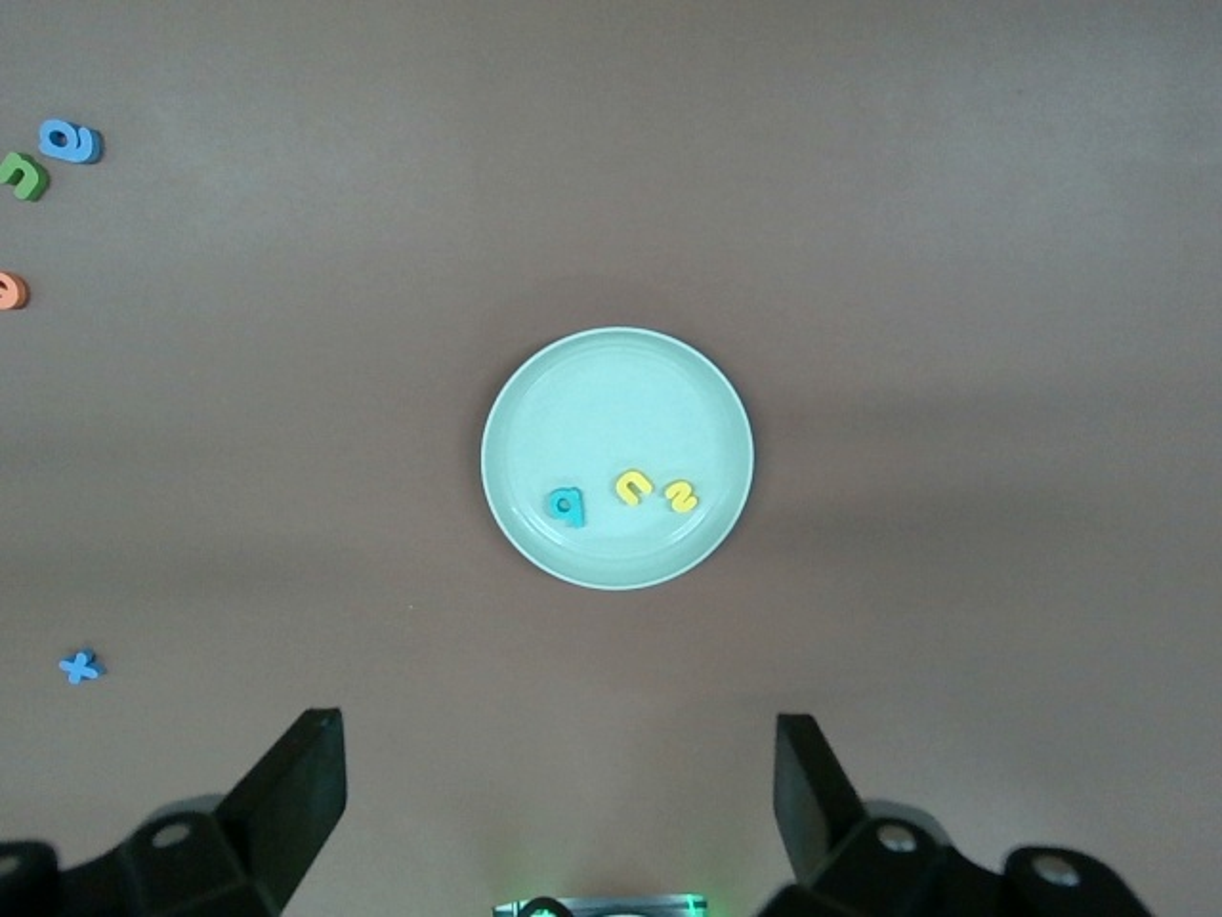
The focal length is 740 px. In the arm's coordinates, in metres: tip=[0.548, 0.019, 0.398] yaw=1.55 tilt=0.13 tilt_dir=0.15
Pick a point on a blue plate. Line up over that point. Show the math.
Blue plate: at (613, 402)
Where the gripper would land: (583, 412)
Error right in the image ≈ 0.023 m
Error up in the image ≈ 0.006 m
Image right, in the arm's axes = (cos(yaw), sin(yaw)) = (cos(1.55), sin(1.55)) = (0.021, 1.000)
Image up, in the arm's axes = (-sin(yaw), cos(yaw)) = (-1.000, 0.021)
Move = error right * image right + error up * image up = 0.023 * (0.021, 1.000) + 0.006 * (-1.000, 0.021) = (-0.006, 0.023) m
Goal = tip + move = (0.548, 0.019) + (-0.006, 0.023) = (0.542, 0.042) m
Distance to move = sqrt((-0.006)^2 + 0.023^2) = 0.024 m
Lined up before the move (within 0.02 m)? 0.024 >= 0.02, so no
